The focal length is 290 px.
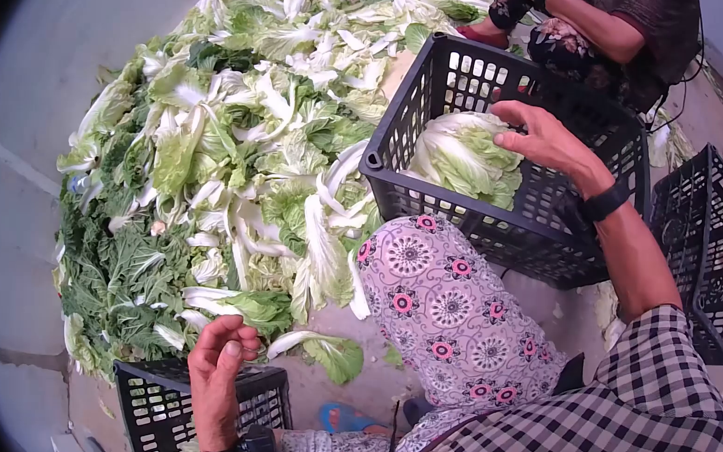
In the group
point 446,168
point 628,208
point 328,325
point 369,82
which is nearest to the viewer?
point 628,208

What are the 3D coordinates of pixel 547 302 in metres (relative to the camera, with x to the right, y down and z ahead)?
(0.428, 0.178, 0.545)

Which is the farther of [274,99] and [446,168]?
[274,99]

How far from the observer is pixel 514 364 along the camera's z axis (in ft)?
0.79

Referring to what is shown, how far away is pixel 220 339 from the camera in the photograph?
10.26 inches

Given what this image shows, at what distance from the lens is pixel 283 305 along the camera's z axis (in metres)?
0.63

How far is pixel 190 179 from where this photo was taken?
59.1cm

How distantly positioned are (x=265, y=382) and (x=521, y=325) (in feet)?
1.68

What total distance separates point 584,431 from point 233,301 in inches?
25.86

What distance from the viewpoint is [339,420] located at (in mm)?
533

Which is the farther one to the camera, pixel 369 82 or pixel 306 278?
pixel 369 82

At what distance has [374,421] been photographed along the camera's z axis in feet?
1.77

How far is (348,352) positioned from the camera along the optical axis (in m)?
0.60

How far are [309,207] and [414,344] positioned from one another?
1.360 ft

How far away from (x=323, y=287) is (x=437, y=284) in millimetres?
396

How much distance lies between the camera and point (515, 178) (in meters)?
0.60

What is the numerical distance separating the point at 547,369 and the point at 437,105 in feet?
1.94

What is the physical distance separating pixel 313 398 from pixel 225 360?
0.44m

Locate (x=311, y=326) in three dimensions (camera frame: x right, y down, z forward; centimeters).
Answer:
(-12.1, 23.2, 63.4)

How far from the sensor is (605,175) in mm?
214

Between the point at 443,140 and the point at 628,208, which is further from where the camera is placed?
the point at 443,140

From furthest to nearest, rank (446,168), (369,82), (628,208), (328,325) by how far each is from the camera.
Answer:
(369,82), (328,325), (446,168), (628,208)

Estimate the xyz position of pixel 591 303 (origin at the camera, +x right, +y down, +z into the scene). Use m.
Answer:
(0.558, 0.192, 0.513)
